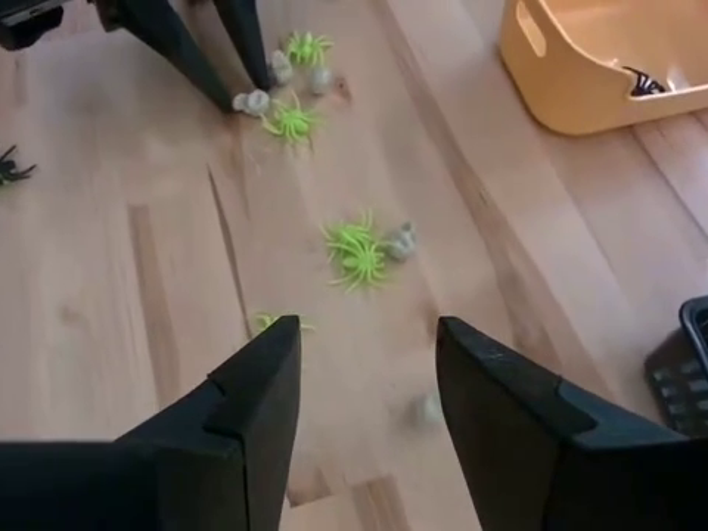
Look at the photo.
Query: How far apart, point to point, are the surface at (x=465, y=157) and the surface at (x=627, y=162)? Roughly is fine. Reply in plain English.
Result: The distance is about 9 cm.
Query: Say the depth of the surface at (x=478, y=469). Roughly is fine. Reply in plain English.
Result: That's 9 cm.
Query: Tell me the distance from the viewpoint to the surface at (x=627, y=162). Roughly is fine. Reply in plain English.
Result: Around 26 cm.
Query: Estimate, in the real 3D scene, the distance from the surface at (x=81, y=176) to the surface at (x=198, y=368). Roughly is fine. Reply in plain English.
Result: Looks like 12 cm.
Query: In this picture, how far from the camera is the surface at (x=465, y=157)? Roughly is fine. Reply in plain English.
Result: The surface at (x=465, y=157) sits about 26 cm away.
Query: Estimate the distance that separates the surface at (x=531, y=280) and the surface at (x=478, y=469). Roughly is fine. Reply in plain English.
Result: Roughly 16 cm.
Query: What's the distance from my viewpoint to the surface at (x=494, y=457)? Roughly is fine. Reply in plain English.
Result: 8 cm, roughly.
